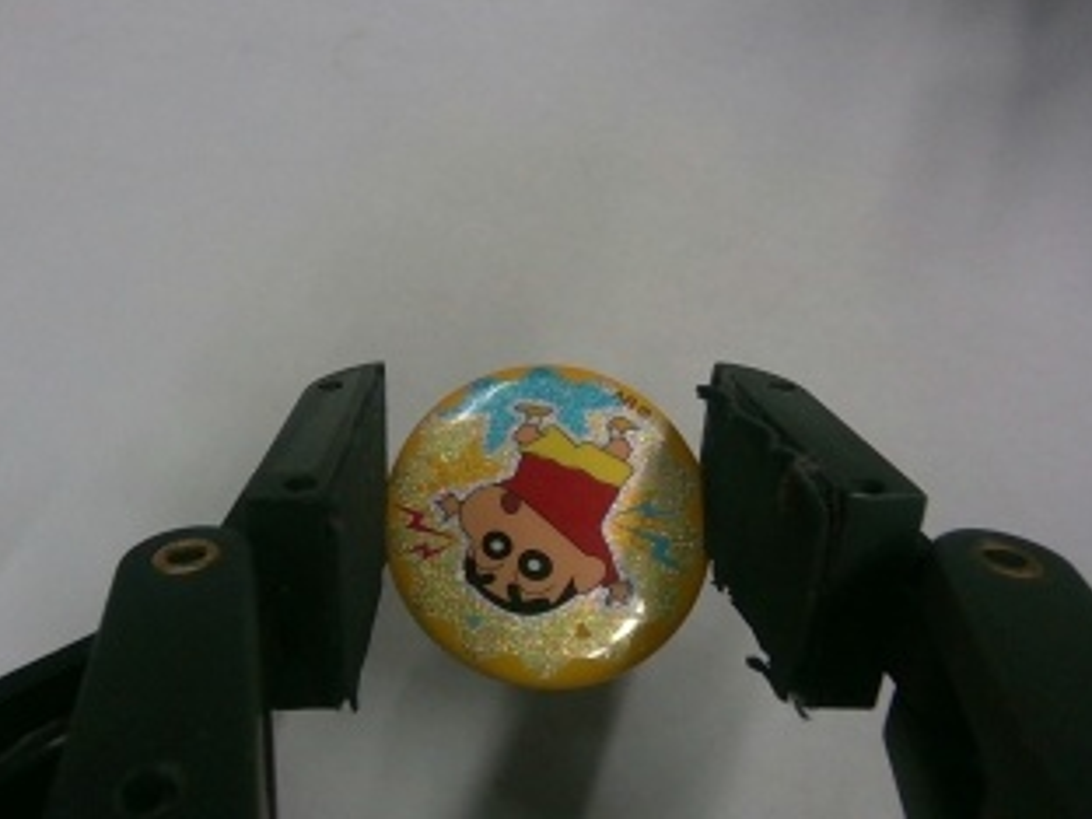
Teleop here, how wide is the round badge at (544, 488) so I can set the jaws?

I'd estimate 37 mm.

